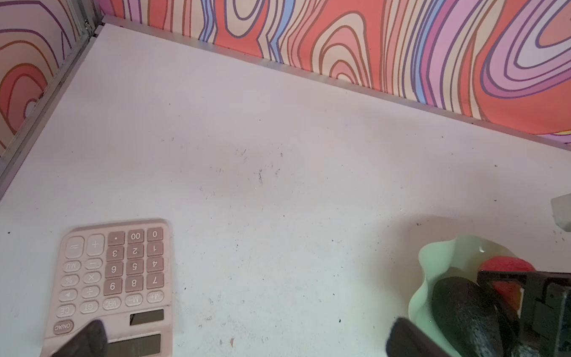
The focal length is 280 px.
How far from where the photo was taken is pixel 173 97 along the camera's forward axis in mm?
427

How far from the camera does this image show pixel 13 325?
254 mm

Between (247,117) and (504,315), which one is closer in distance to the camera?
(504,315)

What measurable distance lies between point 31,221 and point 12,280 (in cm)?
6.3

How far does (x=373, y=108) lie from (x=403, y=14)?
0.141 m

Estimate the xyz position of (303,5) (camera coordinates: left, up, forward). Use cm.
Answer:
(-2.6, 25.9, 46.2)

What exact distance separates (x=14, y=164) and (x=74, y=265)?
7.77 inches

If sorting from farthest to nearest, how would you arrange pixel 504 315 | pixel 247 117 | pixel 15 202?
1. pixel 247 117
2. pixel 504 315
3. pixel 15 202

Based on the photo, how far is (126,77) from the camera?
0.416 meters

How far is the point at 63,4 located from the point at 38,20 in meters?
0.066

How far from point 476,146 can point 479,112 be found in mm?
94

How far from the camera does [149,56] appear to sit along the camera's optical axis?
0.446 metres

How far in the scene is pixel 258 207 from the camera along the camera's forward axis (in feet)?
1.280

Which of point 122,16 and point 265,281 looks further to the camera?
point 122,16

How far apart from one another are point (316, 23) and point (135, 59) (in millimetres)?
304

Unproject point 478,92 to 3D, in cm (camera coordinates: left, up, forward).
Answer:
(-35.0, 14.9, 58.4)

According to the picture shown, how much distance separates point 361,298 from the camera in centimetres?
37.9

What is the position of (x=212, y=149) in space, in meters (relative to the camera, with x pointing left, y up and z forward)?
(0.109, 0.040, 0.408)

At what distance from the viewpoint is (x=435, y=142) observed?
1.775 ft

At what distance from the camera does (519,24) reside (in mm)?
481

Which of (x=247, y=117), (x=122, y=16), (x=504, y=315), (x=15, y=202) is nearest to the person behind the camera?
(x=15, y=202)

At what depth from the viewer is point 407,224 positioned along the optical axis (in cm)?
44.8

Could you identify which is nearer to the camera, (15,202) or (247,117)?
(15,202)
